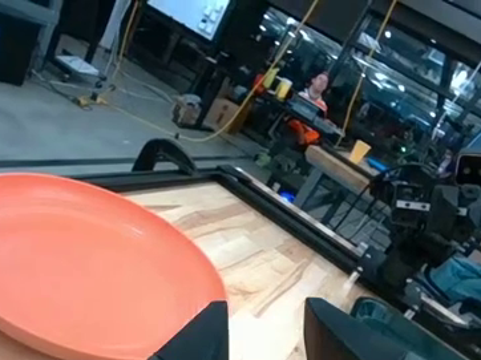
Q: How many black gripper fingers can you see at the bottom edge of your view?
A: Two fingers
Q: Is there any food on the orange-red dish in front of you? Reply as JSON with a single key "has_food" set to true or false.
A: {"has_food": false}
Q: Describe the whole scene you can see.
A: A large, smooth orange-red plate is close by on the left, over a light wooden tabletop with a black edge, and two dark gripper fingers show at the bottom. Beyond the table is a workshop-like room with a grey floor, yellow cables, cardboard boxes and a person near a workstation. Large dark windows with reflected lights fill the upper right, and dark equipment stands along the right side.
Q: I'm aiming for the plate @ column 63, row 286: left or right from here?
A: left
Q: Forward distance along the tool axis, fingertips to the plate @ column 63, row 286, in centimeters? Round it.
A: 23 cm
